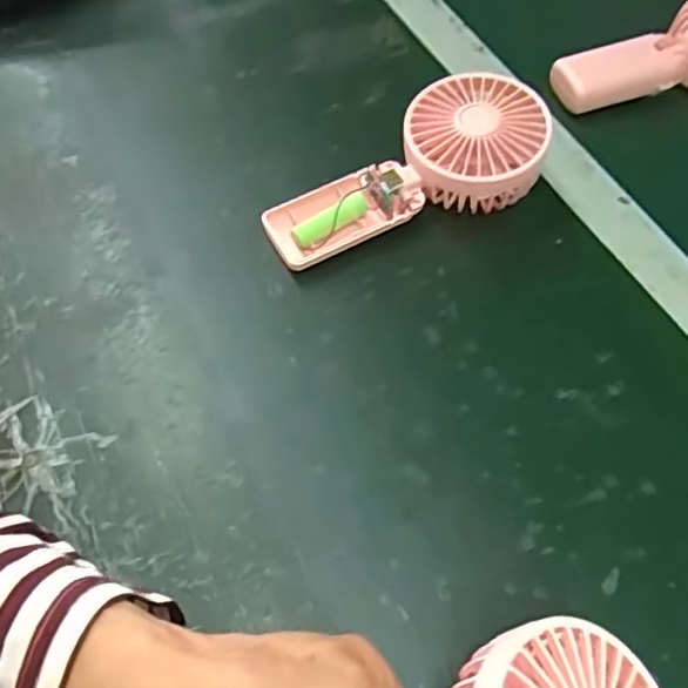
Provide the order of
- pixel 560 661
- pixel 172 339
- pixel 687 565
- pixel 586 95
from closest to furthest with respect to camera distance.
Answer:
pixel 560 661, pixel 687 565, pixel 172 339, pixel 586 95

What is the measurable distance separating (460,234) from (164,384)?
0.669 ft

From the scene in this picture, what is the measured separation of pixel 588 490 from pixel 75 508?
256 millimetres

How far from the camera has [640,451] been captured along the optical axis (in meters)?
0.364

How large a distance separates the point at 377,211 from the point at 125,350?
0.168 m

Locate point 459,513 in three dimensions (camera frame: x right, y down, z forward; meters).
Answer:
(0.057, 0.084, 0.343)

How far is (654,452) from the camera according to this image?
36.3 cm

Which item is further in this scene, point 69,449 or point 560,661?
point 69,449

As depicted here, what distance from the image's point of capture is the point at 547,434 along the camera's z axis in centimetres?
36.7

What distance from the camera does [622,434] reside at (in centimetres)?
36.8

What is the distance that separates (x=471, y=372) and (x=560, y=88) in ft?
0.861

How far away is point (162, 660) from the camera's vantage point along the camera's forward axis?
0.218m

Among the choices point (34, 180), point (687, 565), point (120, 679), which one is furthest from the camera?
point (34, 180)

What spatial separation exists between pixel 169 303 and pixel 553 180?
257mm

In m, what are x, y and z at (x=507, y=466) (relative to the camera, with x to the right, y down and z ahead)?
(0.084, 0.063, 0.356)

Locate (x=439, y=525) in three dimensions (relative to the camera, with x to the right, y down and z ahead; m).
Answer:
(0.047, 0.089, 0.339)

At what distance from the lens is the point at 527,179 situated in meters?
0.420

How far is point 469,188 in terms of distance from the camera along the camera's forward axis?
0.416 m

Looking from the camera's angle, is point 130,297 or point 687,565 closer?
point 687,565

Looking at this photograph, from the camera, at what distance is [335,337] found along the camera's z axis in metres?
0.394

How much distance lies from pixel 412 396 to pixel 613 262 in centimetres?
15.9

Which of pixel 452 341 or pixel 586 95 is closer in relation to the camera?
pixel 452 341

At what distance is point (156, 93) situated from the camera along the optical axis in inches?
19.29
